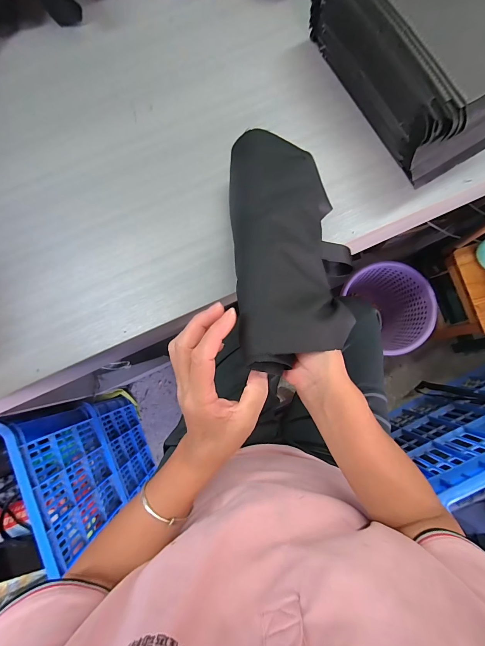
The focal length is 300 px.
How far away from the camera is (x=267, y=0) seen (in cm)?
48.8

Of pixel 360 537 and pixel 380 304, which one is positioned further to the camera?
pixel 380 304

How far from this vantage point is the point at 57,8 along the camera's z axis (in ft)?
1.539

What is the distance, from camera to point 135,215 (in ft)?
1.483

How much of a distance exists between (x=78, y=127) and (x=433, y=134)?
49.9cm

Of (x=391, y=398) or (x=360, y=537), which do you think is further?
(x=391, y=398)

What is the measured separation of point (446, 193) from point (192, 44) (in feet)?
1.532

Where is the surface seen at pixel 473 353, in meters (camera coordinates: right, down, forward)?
(0.868, 0.116, 1.139)

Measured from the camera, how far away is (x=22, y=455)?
547 millimetres

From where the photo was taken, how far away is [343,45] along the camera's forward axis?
0.420m

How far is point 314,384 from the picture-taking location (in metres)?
0.292

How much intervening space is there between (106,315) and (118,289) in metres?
0.041

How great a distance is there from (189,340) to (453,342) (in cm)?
120.6

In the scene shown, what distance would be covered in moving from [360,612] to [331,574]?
1.32 inches

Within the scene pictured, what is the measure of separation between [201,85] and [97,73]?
165mm

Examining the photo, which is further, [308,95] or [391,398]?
[391,398]

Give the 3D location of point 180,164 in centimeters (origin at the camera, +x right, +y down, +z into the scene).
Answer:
(-9.5, -24.2, 46.1)

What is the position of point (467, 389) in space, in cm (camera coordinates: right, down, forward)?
(66.1, 19.6, 88.8)

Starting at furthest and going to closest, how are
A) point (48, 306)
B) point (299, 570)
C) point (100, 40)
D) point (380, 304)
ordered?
point (380, 304) → point (100, 40) → point (48, 306) → point (299, 570)

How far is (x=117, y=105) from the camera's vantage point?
471 mm

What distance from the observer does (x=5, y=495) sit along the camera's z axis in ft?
2.323

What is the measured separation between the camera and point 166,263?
445mm

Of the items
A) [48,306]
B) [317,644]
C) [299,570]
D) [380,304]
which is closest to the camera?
[317,644]
